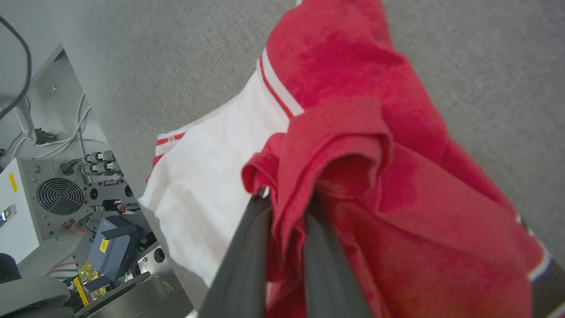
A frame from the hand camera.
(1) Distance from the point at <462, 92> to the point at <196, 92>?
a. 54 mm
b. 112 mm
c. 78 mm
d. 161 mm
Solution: d
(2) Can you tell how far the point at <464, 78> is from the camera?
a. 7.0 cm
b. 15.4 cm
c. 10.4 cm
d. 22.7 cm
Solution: c
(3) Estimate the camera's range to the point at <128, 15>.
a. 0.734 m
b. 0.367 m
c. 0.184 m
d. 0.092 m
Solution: c
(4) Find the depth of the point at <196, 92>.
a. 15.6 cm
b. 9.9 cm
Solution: a
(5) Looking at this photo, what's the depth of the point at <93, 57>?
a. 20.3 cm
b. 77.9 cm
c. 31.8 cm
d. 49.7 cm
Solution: a
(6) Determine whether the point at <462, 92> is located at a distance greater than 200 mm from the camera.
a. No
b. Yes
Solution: a
